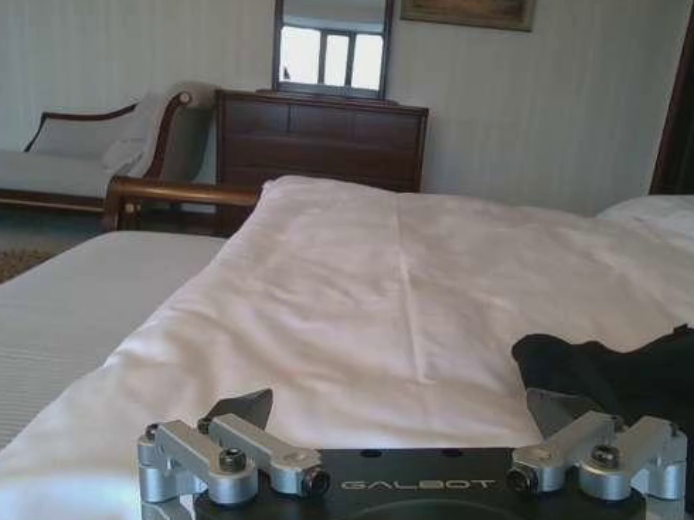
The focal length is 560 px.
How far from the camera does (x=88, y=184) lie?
2973mm

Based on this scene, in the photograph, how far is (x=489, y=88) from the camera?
11.424ft

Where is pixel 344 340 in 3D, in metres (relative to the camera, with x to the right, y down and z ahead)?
(-0.002, 0.082, 0.569)

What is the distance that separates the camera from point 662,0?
3317 mm

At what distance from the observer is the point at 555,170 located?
11.804 ft

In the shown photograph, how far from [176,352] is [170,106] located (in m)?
2.583

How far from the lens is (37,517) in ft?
1.037

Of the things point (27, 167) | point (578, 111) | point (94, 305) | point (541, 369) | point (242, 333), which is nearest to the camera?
point (541, 369)

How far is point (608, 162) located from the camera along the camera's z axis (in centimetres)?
357.2

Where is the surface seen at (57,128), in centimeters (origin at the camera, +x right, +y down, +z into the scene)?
(-178.6, -81.3, 352.0)

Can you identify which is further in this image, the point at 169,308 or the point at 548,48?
the point at 548,48

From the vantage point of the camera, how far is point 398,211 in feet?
4.142

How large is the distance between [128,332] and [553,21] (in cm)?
330.3

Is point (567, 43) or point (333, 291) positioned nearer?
point (333, 291)

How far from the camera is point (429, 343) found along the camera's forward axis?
0.563 m

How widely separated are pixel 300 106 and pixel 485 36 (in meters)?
1.263

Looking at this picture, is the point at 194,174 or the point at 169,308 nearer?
the point at 169,308

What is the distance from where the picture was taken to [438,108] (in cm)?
352.3

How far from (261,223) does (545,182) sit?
2.933 metres

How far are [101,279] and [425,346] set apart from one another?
0.901 m

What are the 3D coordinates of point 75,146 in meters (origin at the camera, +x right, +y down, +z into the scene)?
(-1.664, -0.696, 3.500)

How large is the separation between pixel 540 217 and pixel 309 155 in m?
1.912

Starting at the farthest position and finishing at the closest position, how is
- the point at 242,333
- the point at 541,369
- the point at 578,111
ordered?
the point at 578,111 > the point at 242,333 > the point at 541,369
